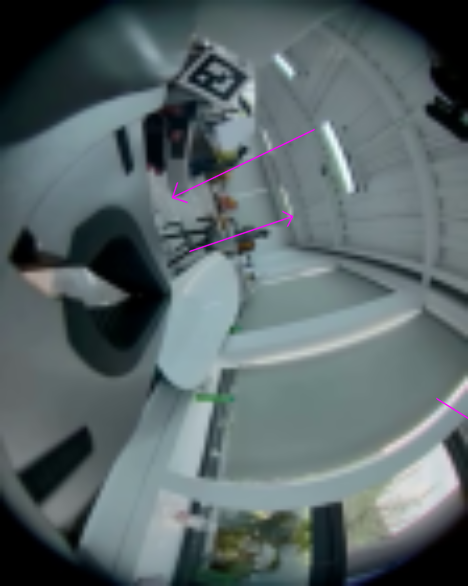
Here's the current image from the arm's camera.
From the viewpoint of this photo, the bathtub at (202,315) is 1.38 m away.
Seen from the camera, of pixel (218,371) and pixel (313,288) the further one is pixel (313,288).
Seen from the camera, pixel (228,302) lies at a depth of 1.50 m.
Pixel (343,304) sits 1.30 m from the camera.
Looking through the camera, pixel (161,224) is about 1.42 m away.
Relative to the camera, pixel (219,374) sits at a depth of 1.07 m.
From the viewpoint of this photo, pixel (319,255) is 2.71 m away.
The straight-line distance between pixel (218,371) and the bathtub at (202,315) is 0.56 m.
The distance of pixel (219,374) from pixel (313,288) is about 1.66 m.
